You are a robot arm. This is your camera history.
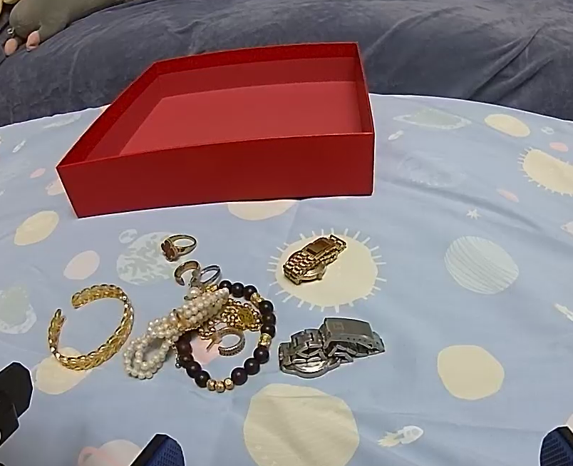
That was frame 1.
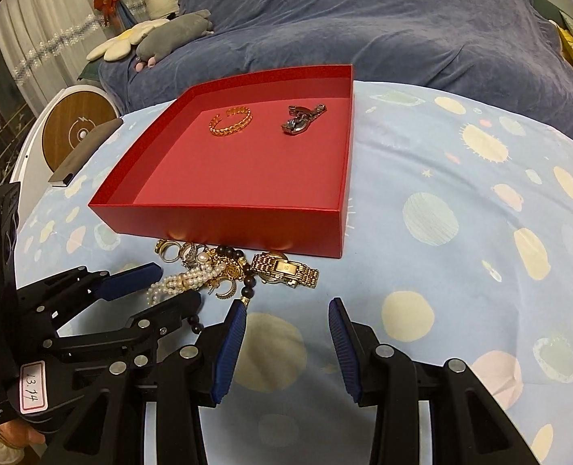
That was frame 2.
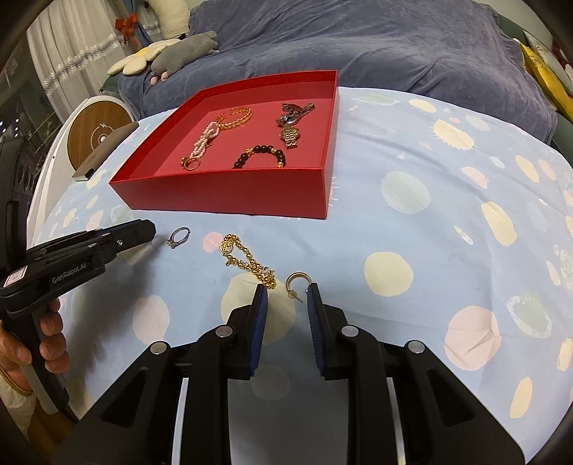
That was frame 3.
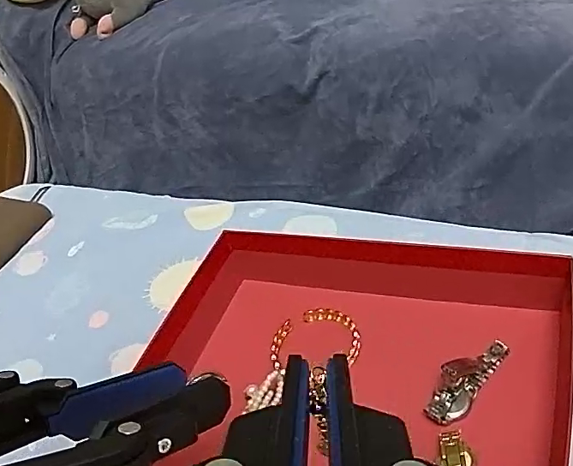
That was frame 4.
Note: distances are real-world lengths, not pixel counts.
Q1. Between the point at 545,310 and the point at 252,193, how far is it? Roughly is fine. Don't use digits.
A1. Seven hundred sixty millimetres.

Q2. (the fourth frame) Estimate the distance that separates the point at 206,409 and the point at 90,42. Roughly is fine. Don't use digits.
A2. One thousand one hundred thirty-five millimetres.

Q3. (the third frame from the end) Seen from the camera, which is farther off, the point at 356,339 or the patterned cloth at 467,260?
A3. The patterned cloth at 467,260.

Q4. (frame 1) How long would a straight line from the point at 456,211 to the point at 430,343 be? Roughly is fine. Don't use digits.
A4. One hundred sixteen millimetres.

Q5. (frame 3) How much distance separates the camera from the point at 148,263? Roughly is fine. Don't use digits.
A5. One hundred seventy-five millimetres.

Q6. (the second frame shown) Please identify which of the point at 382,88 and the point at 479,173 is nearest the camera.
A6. The point at 479,173.

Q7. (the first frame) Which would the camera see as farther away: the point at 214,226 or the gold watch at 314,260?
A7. The point at 214,226.

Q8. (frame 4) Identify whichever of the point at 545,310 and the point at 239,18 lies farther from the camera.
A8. The point at 239,18.

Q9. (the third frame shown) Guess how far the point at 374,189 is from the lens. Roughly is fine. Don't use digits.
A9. One hundred seventy-six millimetres.

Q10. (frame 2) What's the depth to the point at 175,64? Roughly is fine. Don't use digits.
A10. Seven hundred eighty-five millimetres.

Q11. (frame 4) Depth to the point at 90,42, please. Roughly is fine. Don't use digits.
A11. One thousand one hundred one millimetres.

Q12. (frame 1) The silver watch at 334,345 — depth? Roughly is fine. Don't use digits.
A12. Two hundred sixteen millimetres.

